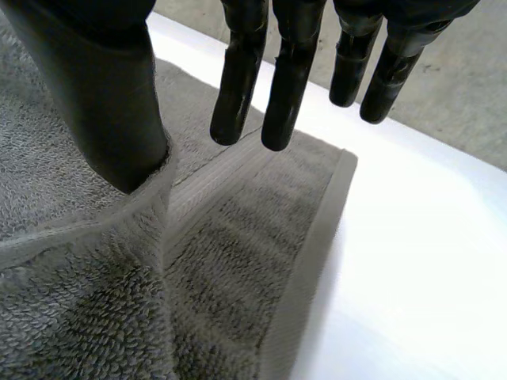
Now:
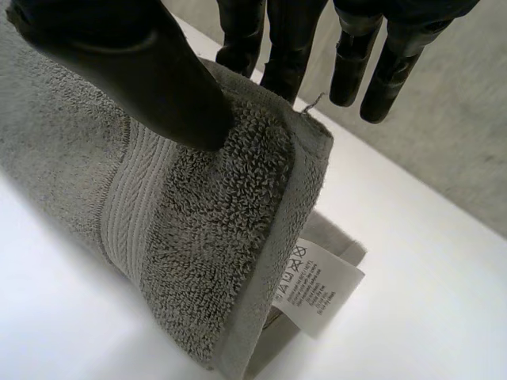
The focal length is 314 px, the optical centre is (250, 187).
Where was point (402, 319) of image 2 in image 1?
[391, 236]
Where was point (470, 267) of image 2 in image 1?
[433, 176]
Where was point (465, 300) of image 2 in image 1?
[439, 206]
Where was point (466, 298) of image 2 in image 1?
[439, 203]
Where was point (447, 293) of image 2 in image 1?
[422, 202]
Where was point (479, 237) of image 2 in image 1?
[431, 148]
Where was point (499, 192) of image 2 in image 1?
[440, 101]
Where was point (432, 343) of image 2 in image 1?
[425, 253]
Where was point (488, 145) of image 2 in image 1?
[423, 54]
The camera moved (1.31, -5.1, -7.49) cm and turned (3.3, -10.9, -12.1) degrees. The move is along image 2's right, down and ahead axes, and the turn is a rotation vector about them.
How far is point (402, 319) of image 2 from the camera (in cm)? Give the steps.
In image 1: (391, 236)
Lens distortion: small
Corrected for the turn = (391, 236) rotated by (-3.3, 10.9, 12.1) degrees = (455, 300)
Disparity in x = 455 - 402 = 53 px
Pixels from centre = 455 - 250 = 205 px
Depth = (focal length * move right - pixels from centre * move ahead) / disparity = (314 * 1.31 - 205 * (-7.49)) / 53 = (411.34 - (-1535.45)) / 53 = 1946.79 / 53 = 36.7 cm
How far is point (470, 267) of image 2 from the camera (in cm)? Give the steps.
In image 1: (433, 176)
Lens distortion: small
Corrected for the turn = (433, 176) rotated by (-3.3, 10.9, 12.1) degrees = (520, 245)
Disparity in x = 520 - 470 = 50 px
Pixels from centre = 520 - 250 = 270 px
Depth = (focal length * move right - pixels from centre * move ahead) / disparity = (314 * 1.31 - 270 * (-7.49)) / 50 = (411.34 - (-2022.3)) / 50 = 2433.64 / 50 = 48.7 cm
